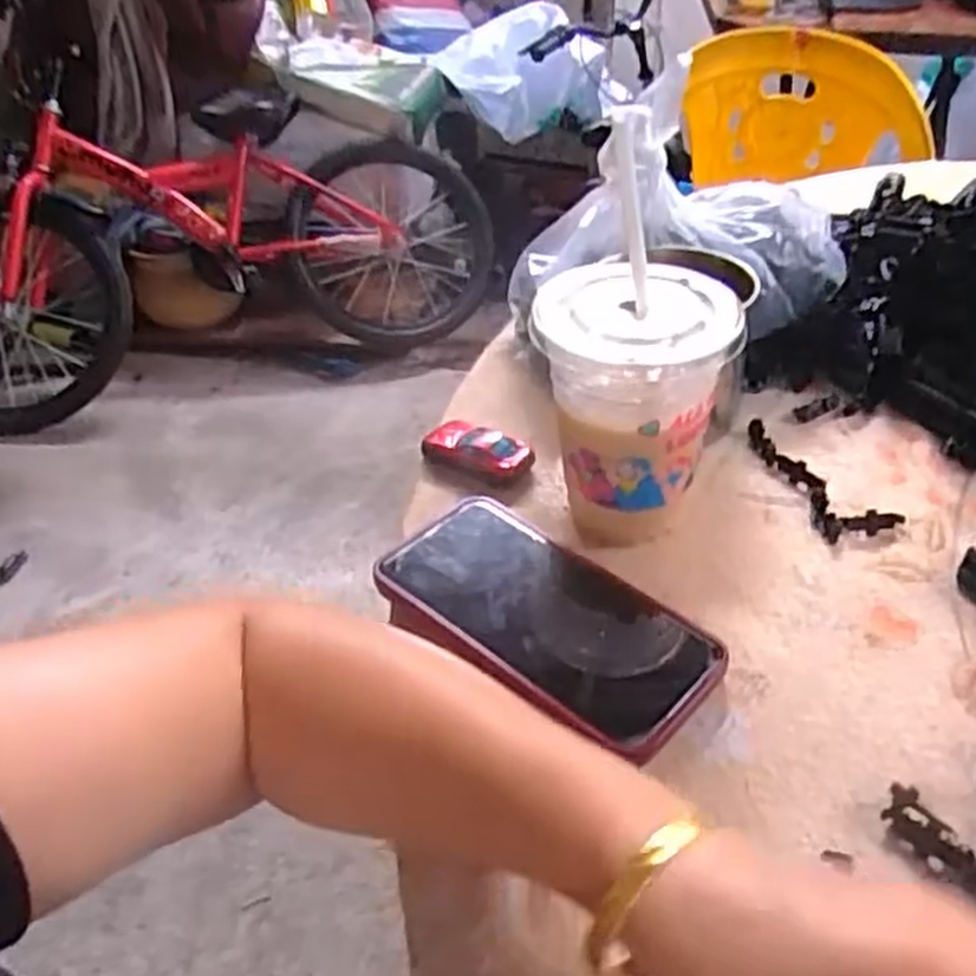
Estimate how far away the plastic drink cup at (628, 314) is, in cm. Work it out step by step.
Edges: (633, 108), (598, 544)
Real size ~ 20.7 cm
Size in pixels = sqrt((633 - 598)**2 + (544 - 108)**2) = 437 px
Focal length ~ 890 px
Distance = focal length * real size / size in pixels = 890 * 20.7 / 437 = 42.2 cm
